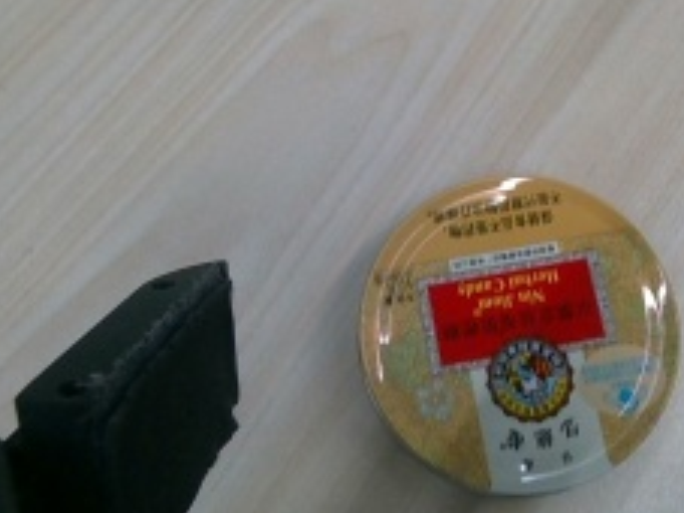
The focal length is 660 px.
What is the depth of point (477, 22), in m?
0.19
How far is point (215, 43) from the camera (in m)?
0.19
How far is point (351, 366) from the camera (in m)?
0.16
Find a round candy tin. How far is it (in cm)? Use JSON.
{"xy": [519, 324], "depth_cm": 14.2}
